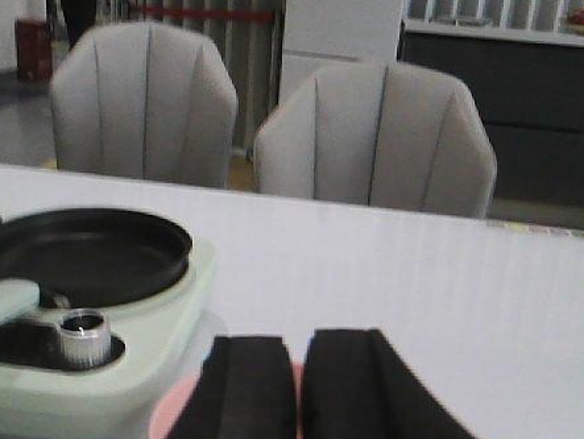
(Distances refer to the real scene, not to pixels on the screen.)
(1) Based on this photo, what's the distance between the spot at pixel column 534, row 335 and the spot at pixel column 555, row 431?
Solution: 14.5 cm
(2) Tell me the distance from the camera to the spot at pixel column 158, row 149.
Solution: 180.7 cm
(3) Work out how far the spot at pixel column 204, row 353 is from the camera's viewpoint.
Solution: 51.7 cm
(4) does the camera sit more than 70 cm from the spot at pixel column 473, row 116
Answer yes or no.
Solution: yes
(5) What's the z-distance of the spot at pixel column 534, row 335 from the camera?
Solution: 60.0 cm
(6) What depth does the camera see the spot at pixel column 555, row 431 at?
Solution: 46.6 cm
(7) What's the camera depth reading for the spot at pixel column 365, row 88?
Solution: 135.6 cm
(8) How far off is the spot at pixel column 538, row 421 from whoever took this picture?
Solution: 47.6 cm
